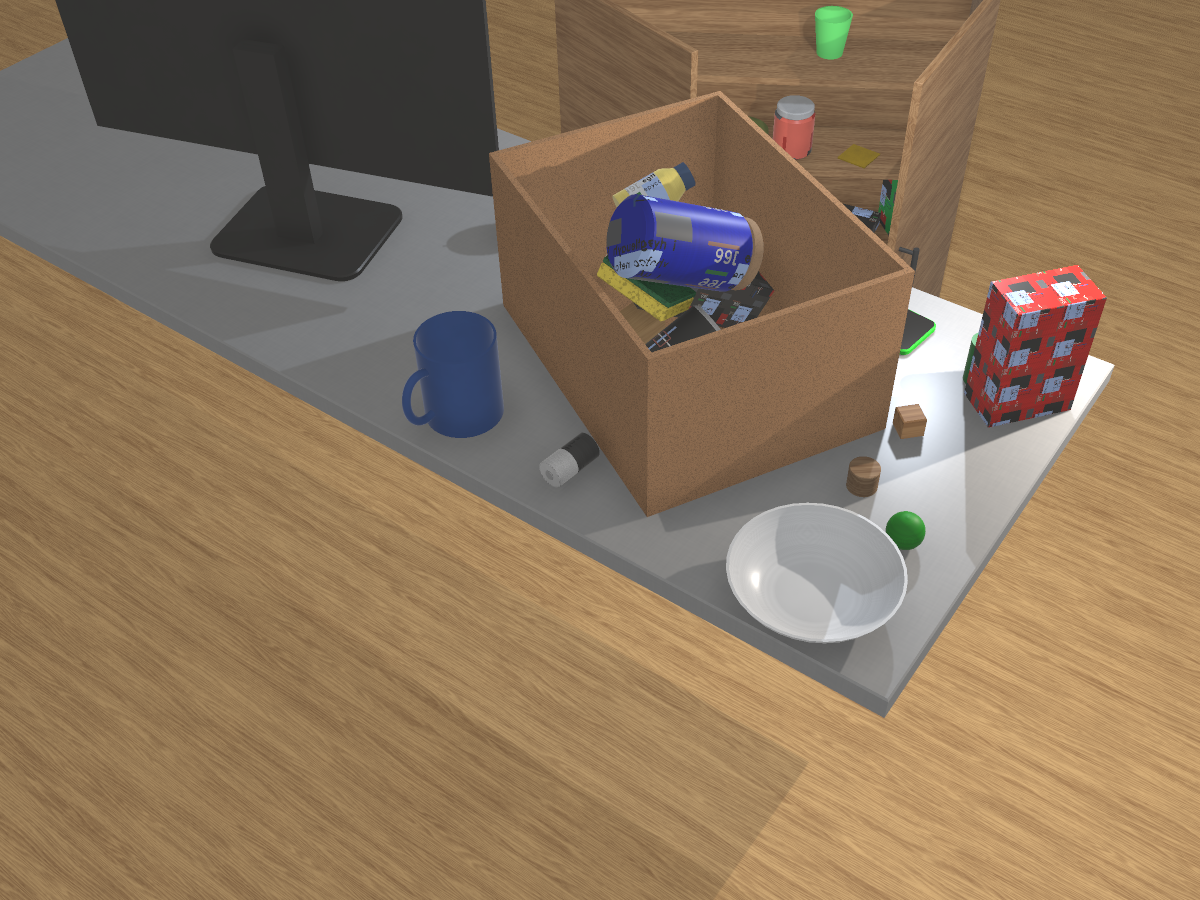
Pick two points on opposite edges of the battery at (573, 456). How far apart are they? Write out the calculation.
Physical span ≈ 6.8 cm
Edges: (545, 478), (594, 441)
Span in the image = sqrt((594 - 545)^2 + (478 - 441)^2) = 61 px
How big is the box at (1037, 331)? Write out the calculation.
Physical span ≈ 17.5 cm
Edges: (1015, 421), (1053, 270)
Span in the image = sqrt((1053 - 1015)^2 + (421 - 270)^2) = 156 px
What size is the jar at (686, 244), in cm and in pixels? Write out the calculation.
Physical span ≈ 16.9 cm
Edges: (607, 232), (762, 257)
Span in the image = sqrt((762 - 607)^2 + (257 - 232)^2) = 157 px
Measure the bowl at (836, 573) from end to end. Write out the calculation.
Physical span ≈ 17.4 cm
Edges: (727, 573), (906, 573)
Span in the image = 906 - 727 = 179 px
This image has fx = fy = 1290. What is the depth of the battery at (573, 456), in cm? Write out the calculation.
Depth = focal length * physical span / span in the image = 1290 * 6.8 / 61 = 143.8 cm
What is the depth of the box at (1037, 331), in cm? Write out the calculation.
Depth = focal length * physical span / span in the image = 1290 * 17.5 / 156 = 144.7 cm
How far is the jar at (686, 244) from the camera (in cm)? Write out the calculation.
Depth = focal length * physical span / span in the image = 1290 * 16.9 / 157 = 138.9 cm
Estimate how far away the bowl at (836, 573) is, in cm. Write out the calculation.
Depth = focal length * physical span / span in the image = 1290 * 17.4 / 179 = 125.4 cm
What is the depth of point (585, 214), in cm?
157.7
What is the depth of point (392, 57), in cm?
149.7
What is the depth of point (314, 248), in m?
1.70
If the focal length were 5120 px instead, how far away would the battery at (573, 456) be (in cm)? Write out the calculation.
Depth = focal length * physical span / span in the image = 5120 * 6.8 / 61 = 570.8 cm
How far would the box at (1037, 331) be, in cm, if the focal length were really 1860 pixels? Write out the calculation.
Depth = focal length * physical span / span in the image = 1860 * 17.5 / 156 = 208.7 cm
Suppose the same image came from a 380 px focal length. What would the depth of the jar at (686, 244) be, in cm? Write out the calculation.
Depth = focal length * physical span / span in the image = 380 * 16.9 / 157 = 40.9 cm
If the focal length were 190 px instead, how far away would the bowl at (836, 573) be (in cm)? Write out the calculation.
Depth = focal length * physical span / span in the image = 190 * 17.4 / 179 = 18.5 cm
